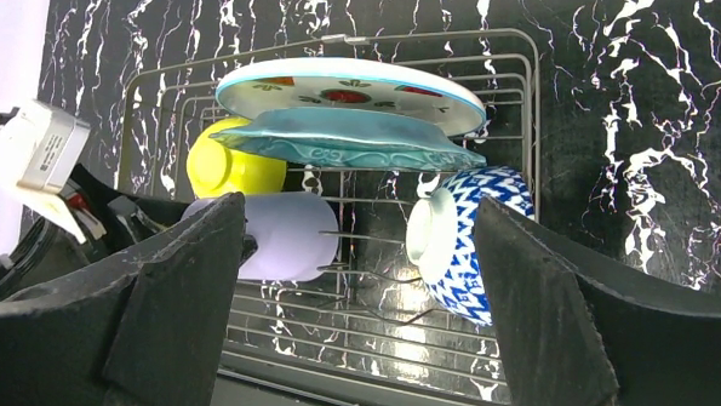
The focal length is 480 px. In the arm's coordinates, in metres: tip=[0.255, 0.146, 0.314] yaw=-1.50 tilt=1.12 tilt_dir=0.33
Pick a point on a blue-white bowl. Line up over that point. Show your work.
Blue-white bowl: pixel (440, 229)
Going straight down, the gripper lands at: (519, 221)
Offset right in the picture: about -0.033 m
Offset up in the picture: about -0.008 m
Picture right, in the arm's axes = (cos(yaw), sin(yaw)) = (cos(-1.50), sin(-1.50)) = (0.071, -0.997)
Picture up, in the arm's axes = (-sin(yaw), cos(yaw)) = (0.997, 0.071)
Move = offset right * picture right + offset up * picture up = -0.033 * (0.071, -0.997) + (-0.008) * (0.997, 0.071) = (-0.010, 0.032) m
Target = tip + move = (0.255, 0.146) + (-0.010, 0.032) = (0.245, 0.178) m
Length of the move = sqrt((-0.010)^2 + 0.032^2) = 0.034 m
Lined up already (within 0.02 m)? 0.034 >= 0.02, so no
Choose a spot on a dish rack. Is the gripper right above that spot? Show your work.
Dish rack: pixel (361, 329)
Going straight down, the gripper lands at: (519, 221)
Offset right in the picture: about -0.156 m
Offset up in the picture: about -0.102 m
Picture right, in the arm's axes = (cos(yaw), sin(yaw)) = (cos(-1.50), sin(-1.50)) = (0.071, -0.997)
Picture up, in the arm's axes = (-sin(yaw), cos(yaw)) = (0.997, 0.071)
Move = offset right * picture right + offset up * picture up = -0.156 * (0.071, -0.997) + (-0.102) * (0.997, 0.071) = (-0.113, 0.148) m
Target = tip + move = (0.255, 0.146) + (-0.113, 0.148) = (0.142, 0.294) m
Length of the move = sqrt((-0.113)^2 + 0.148^2) = 0.186 m
Lined up (within 0.02 m)? 0.186 >= 0.02, so no
